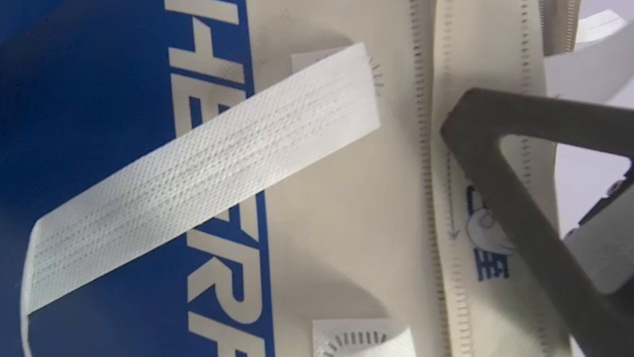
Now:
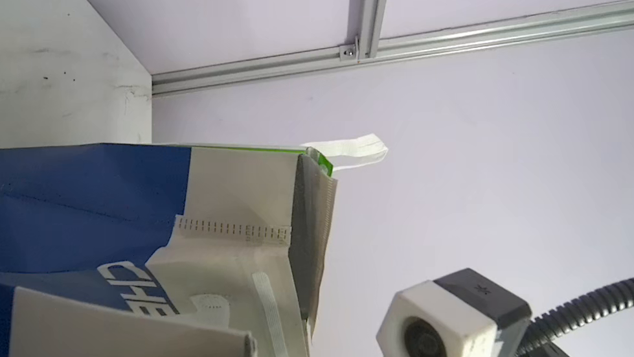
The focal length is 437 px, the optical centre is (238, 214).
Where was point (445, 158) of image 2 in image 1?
out of view
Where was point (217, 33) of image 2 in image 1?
out of view
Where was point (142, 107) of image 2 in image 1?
hidden
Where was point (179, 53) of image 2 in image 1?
hidden
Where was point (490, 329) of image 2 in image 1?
moved
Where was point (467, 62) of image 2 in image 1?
out of view
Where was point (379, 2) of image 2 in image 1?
out of view
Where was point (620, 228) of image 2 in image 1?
out of view
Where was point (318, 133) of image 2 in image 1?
hidden
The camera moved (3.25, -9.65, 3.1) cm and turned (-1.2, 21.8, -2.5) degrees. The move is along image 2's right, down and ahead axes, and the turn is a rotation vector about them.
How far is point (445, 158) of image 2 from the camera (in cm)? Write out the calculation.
Match in image 1: out of view, so can't triangulate
Depth ≈ 73.2 cm
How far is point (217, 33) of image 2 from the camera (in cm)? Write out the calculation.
Match in image 1: out of view, so can't triangulate
Depth ≈ 71.0 cm
